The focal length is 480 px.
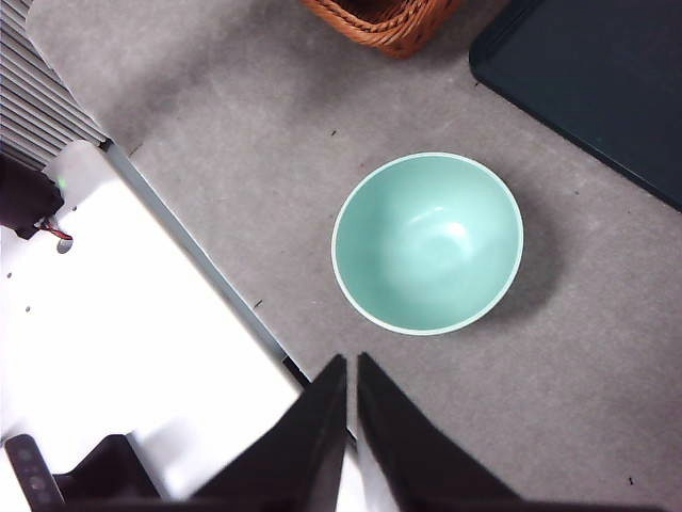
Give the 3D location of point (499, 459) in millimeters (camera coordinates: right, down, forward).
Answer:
(93, 126, 298)

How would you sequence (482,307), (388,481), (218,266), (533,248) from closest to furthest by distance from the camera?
(388,481)
(482,307)
(533,248)
(218,266)

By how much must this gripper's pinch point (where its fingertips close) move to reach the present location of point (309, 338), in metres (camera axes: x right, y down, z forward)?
(-0.031, 0.034, 0.240)

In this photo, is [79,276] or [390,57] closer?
[390,57]

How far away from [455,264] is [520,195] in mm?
68

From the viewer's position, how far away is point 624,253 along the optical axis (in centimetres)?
31.1

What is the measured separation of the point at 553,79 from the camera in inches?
14.18

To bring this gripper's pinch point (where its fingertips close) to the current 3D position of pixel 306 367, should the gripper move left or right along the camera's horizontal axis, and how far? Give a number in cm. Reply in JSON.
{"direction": "left", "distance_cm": 3.3}

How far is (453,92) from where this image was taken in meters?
0.387

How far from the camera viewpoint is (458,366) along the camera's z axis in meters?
0.324

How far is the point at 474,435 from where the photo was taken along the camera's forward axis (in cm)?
30.7

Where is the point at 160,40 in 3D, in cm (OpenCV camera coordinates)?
(-20.3, -23.1, 51.9)

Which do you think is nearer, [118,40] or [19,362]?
[19,362]

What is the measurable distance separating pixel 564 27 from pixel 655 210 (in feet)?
0.527

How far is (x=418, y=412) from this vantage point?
0.092 metres

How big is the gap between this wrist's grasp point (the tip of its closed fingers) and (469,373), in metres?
0.218

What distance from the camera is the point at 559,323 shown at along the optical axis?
0.311 meters

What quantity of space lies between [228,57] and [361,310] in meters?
0.313

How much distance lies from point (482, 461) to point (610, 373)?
0.310 ft

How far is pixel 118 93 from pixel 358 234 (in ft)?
1.117

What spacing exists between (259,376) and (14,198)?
301 millimetres

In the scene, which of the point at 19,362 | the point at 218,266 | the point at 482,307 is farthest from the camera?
the point at 19,362

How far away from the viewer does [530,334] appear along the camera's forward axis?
1.034 ft

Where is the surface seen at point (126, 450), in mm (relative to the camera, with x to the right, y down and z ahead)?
(-169, 149, 367)

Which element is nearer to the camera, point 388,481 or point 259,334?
point 388,481

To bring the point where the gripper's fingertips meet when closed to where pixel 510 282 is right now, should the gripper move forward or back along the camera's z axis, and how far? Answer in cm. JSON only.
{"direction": "forward", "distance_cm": 17.4}

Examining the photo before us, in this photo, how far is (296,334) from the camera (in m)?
0.367
